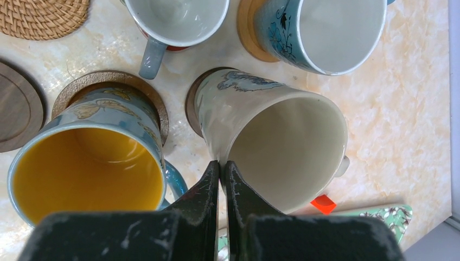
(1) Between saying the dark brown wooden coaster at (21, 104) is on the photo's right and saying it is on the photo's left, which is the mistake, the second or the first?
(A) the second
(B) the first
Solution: (B)
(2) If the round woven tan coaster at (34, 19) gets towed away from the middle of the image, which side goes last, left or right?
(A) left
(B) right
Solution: (B)
